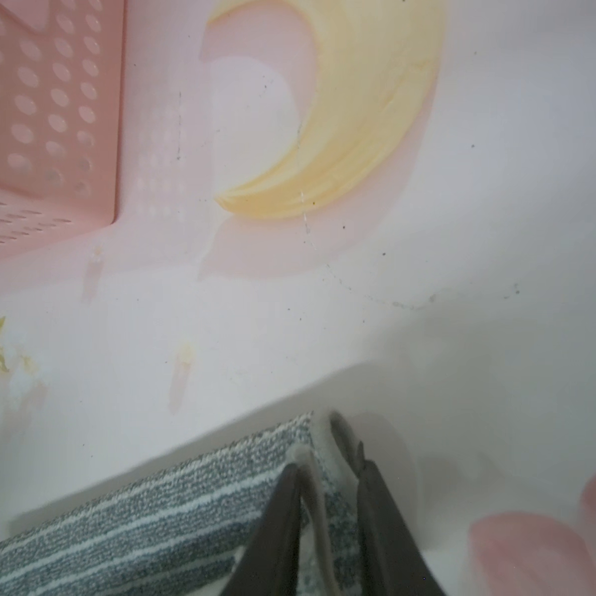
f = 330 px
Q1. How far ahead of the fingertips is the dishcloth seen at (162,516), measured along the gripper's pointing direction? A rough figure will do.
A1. about 0.03 m

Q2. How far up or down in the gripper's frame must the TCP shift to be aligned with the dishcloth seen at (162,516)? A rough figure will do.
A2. 0.06 m down

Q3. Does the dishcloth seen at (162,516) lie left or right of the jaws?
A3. left

